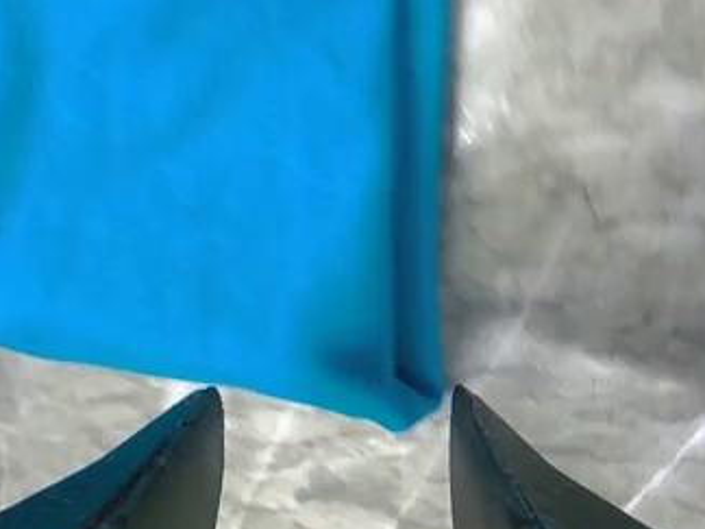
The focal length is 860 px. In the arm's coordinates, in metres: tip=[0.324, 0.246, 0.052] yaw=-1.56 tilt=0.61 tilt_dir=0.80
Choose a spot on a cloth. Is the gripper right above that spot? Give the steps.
Cloth: pixel (68, 70)
Spot straight below the gripper: (386, 354)
Error right in the image ≈ -0.071 m
Error up in the image ≈ 0.049 m
Image right, in the arm's axes = (cos(yaw), sin(yaw)) = (cos(-1.56), sin(-1.56)) = (0.011, -1.000)
Image up, in the arm's axes = (-sin(yaw), cos(yaw)) = (1.000, 0.011)
Move = error right * image right + error up * image up = -0.071 * (0.011, -1.000) + 0.049 * (1.000, 0.011) = (0.048, 0.072) m
Target = tip + move = (0.324, 0.246) + (0.048, 0.072) = (0.372, 0.318) m
Length of the move = sqrt(0.048^2 + 0.072^2) = 0.087 m
Lined up (within 0.02 m)? 0.087 >= 0.02, so no
